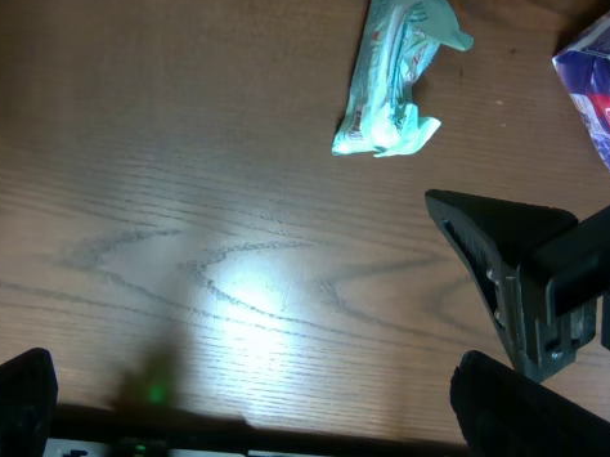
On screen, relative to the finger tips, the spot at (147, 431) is lower.
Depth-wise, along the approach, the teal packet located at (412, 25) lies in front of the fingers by 20 cm.
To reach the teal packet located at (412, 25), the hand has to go right.
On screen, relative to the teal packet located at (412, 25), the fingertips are lower.
